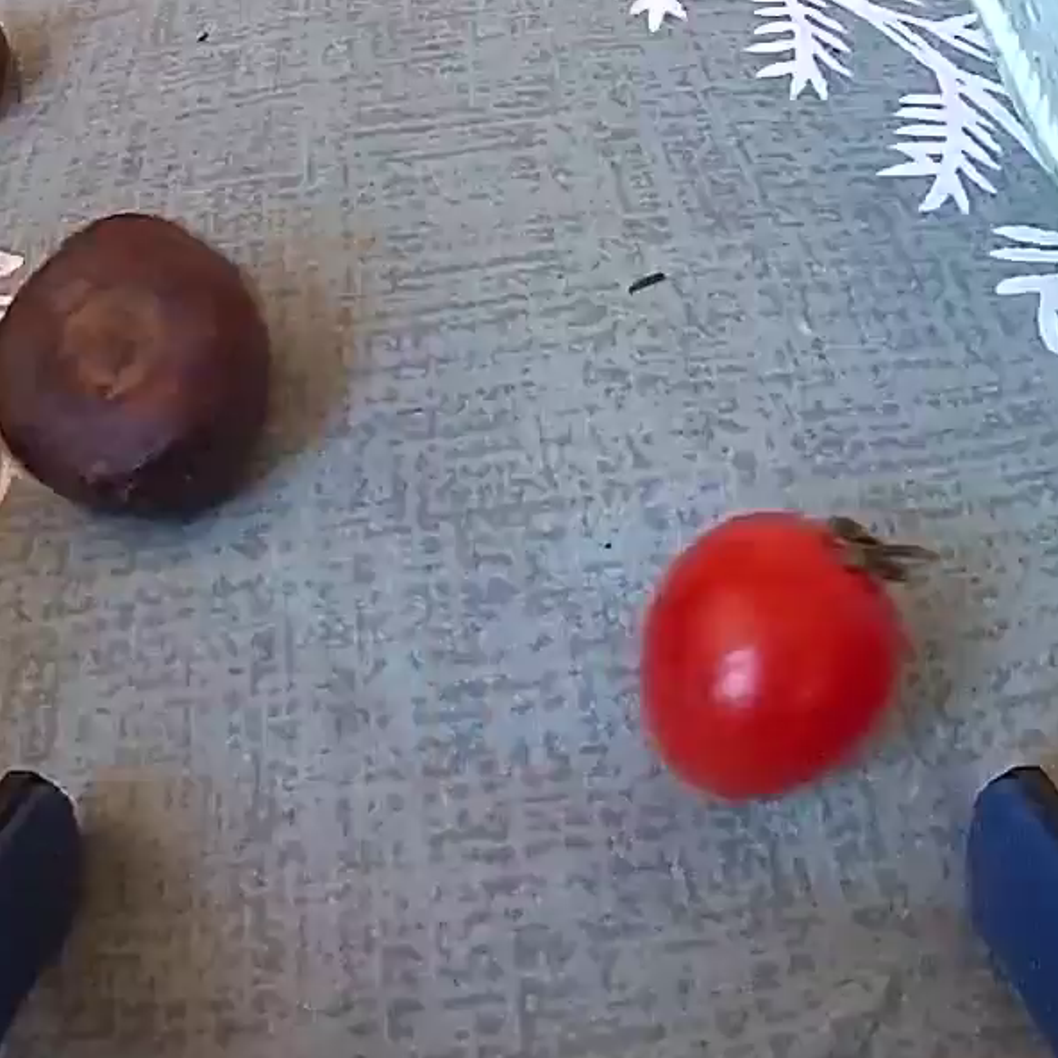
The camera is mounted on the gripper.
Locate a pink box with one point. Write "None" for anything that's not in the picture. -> None
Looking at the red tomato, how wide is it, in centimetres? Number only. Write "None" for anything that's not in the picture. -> 2.6
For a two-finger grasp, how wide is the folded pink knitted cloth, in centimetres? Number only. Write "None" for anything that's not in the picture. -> None
